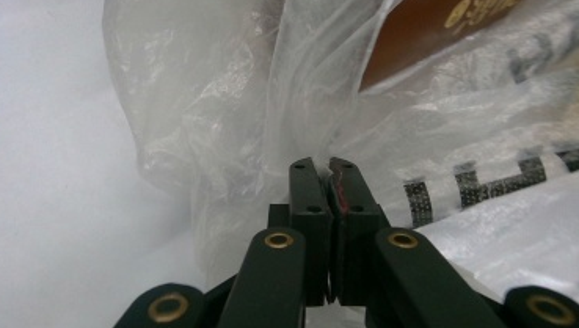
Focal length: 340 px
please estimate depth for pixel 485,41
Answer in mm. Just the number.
137
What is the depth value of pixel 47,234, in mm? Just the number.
114
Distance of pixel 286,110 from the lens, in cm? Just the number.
10.9
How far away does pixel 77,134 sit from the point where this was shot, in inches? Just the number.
5.1
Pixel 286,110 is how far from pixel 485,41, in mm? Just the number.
91
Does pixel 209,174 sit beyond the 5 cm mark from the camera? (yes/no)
yes
